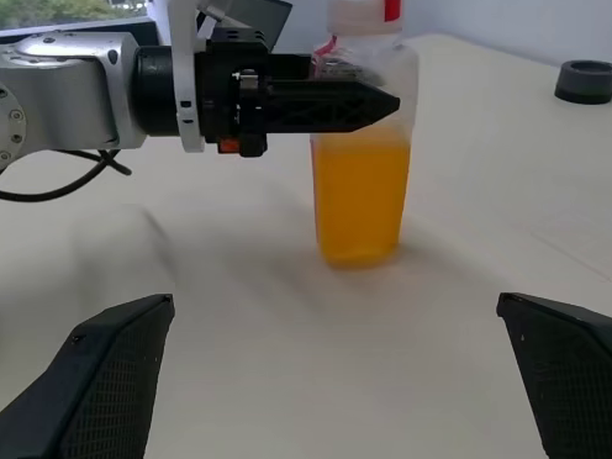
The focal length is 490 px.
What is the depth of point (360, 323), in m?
0.29
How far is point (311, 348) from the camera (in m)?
0.28
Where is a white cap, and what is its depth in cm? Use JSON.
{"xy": [360, 9], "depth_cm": 25.9}
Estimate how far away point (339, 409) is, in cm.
24.3
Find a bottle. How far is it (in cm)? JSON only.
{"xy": [360, 167], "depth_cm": 29.8}
